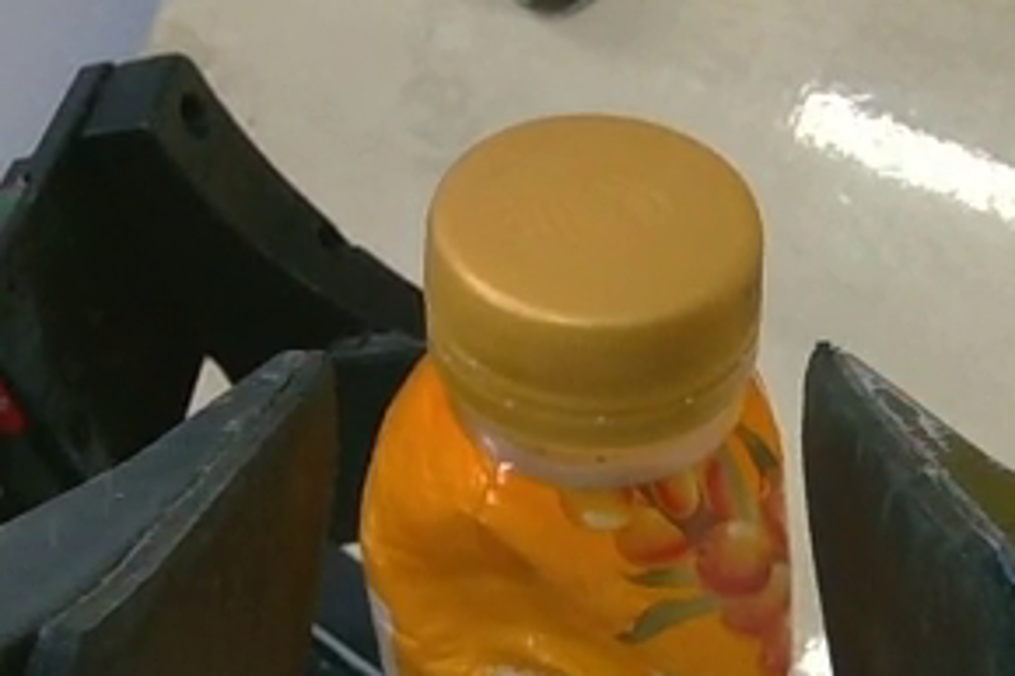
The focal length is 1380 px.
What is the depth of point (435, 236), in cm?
15.9
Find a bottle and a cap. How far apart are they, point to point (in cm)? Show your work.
Bottle: pixel (572, 513), depth ≈ 16.2 cm
Cap: pixel (596, 239), depth ≈ 15.6 cm
Difference in the image plane ≈ 3.2 cm
Depth difference = 16.2 - 15.6 = 0.6 cm
Total distance = √(difference in the image plane² + depth difference²) = √(3.2² + 0.6²) = 3.3 cm
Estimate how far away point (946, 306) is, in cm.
47.5
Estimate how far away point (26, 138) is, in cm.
67.8
